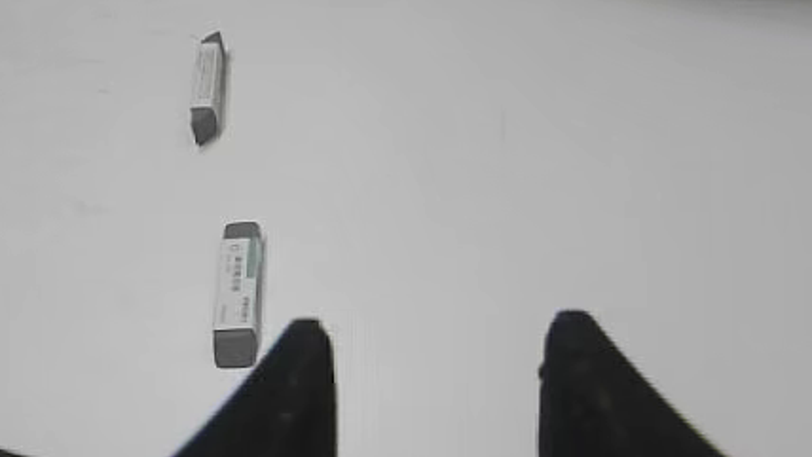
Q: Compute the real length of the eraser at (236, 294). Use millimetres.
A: 62 millimetres
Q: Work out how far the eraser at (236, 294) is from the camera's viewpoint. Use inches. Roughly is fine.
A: 14 inches
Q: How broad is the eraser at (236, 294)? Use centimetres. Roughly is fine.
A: 2 centimetres
